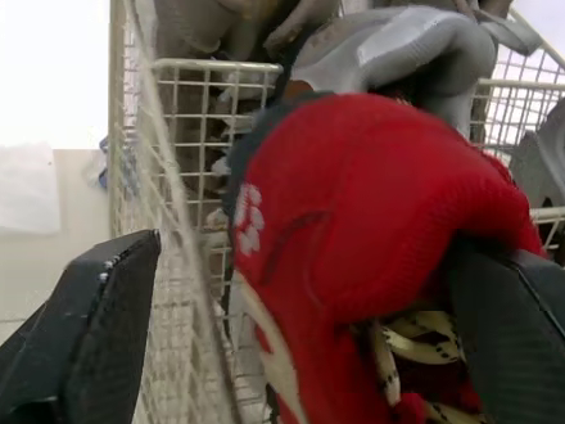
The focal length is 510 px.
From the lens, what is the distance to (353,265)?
87mm

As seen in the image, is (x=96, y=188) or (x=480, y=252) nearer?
(x=480, y=252)

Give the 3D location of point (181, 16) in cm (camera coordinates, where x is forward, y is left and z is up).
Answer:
(18.7, 3.8, 7.3)

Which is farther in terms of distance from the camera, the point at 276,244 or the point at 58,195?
the point at 58,195

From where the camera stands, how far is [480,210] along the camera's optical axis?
8.4 centimetres

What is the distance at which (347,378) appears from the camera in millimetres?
97

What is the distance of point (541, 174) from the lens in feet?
0.774

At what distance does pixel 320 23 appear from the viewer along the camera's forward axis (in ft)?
0.664

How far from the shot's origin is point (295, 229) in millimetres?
102

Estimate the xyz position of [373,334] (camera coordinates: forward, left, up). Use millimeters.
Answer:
(96, -17, -23)

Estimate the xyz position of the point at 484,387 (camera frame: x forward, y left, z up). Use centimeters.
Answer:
(8.5, -3.3, -2.9)

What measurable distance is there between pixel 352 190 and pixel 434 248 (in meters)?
0.018

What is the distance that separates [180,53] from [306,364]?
14.5 cm

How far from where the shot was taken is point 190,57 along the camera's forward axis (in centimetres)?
20.1

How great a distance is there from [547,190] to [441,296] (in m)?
0.158

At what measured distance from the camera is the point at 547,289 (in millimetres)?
74

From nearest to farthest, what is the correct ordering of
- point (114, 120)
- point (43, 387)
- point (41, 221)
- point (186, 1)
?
1. point (43, 387)
2. point (186, 1)
3. point (114, 120)
4. point (41, 221)

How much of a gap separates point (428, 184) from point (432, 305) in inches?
1.20

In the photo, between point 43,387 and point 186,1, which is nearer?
point 43,387

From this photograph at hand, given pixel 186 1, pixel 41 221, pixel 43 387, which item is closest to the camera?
pixel 43 387

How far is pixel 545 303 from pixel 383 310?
2.5 centimetres

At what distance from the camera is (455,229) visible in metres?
0.085
